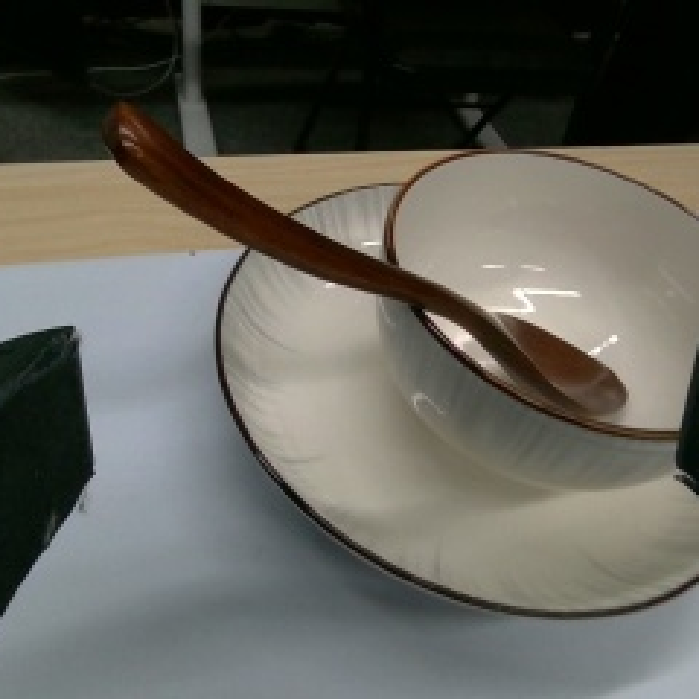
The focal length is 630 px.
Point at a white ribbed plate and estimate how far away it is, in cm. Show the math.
Position in the image: (525, 551)
Edge pixels: (217, 336), (656, 601)
Span in pixels = √((656 − 217)² + (601 − 336)²) = 513 px
Actual span ≈ 14.1 cm
Depth = focal length × actual span ÷ span in pixels = 630 × 14.1 ÷ 513 = 17.3 cm
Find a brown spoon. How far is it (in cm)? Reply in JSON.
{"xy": [569, 382], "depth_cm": 18.9}
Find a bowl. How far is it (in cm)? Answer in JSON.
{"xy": [531, 228], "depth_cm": 21.5}
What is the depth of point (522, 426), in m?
0.148
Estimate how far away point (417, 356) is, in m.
0.160
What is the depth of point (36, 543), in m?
0.081
